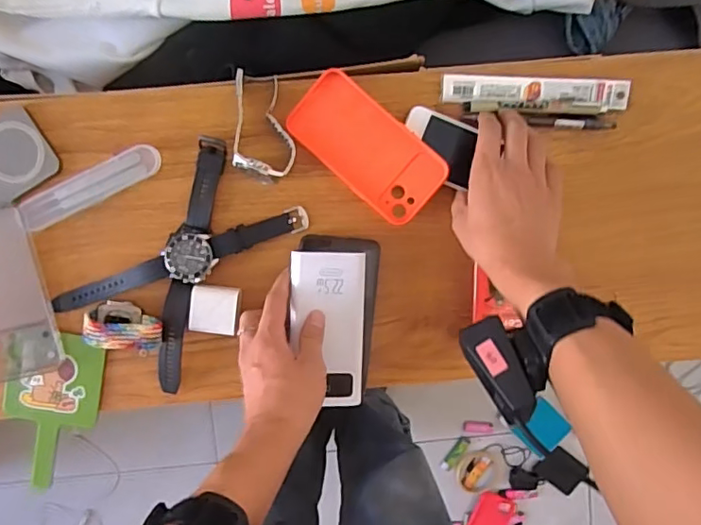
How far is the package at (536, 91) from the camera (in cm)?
53.4
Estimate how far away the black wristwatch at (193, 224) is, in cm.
52.0
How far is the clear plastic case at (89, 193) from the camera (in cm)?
51.2
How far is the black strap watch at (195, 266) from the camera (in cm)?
52.1
